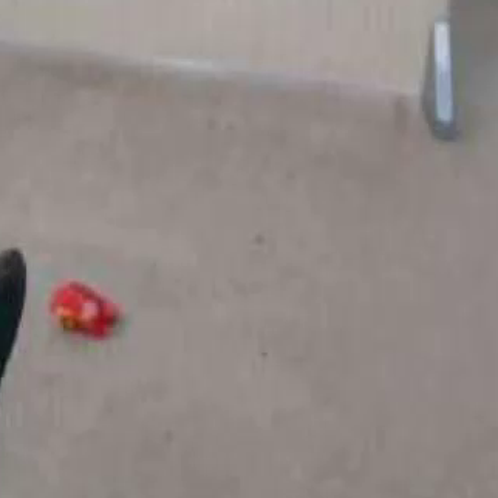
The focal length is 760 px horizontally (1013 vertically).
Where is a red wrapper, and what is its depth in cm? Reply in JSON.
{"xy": [84, 310], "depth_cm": 78.9}
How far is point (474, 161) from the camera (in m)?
1.165
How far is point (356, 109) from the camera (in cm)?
126.8
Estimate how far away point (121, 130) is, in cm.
114.1
